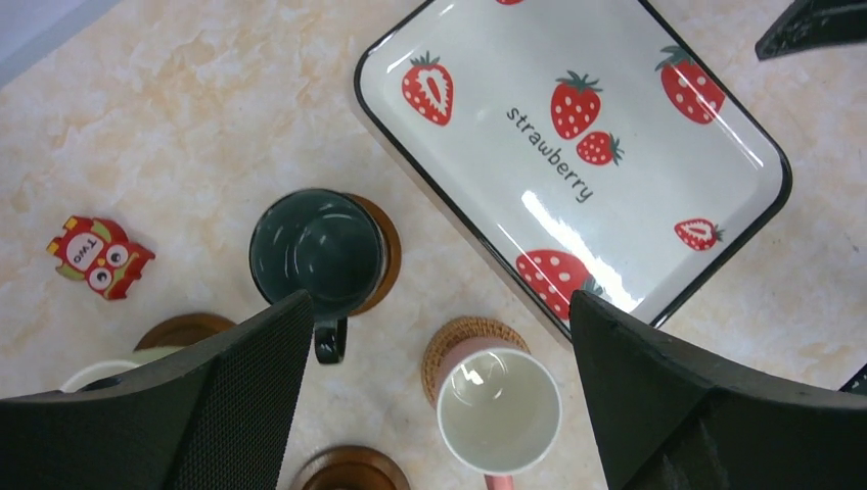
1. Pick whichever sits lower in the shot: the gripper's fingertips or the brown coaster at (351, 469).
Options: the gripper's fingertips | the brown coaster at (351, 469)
the brown coaster at (351, 469)
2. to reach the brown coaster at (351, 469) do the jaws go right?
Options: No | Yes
No
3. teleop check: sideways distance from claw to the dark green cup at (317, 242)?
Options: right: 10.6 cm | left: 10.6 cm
left: 10.6 cm
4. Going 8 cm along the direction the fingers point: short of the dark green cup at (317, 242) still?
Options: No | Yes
Yes
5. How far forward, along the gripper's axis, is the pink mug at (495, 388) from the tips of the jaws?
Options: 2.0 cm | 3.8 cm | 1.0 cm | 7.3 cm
7.3 cm
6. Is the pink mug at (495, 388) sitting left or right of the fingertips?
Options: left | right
right
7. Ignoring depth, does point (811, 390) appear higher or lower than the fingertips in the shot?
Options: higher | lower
lower
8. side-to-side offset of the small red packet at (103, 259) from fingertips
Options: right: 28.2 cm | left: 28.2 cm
left: 28.2 cm
